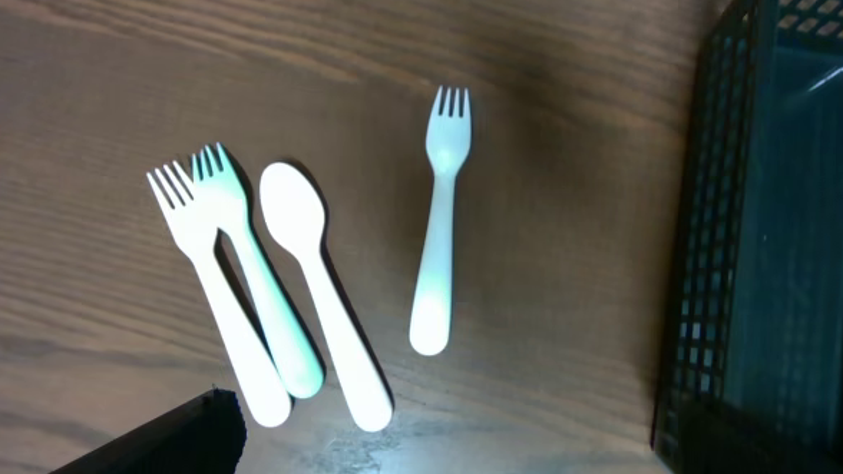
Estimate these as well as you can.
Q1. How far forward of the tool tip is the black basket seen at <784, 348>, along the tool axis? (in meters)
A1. About 0.145 m.

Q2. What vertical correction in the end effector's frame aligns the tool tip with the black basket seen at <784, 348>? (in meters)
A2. 0.096 m down.

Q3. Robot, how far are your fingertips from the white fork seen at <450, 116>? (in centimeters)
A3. About 21.8 cm.

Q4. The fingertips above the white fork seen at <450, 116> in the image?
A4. No.

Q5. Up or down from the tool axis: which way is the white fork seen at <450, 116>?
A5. Up.

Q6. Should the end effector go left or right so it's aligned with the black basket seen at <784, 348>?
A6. Right.

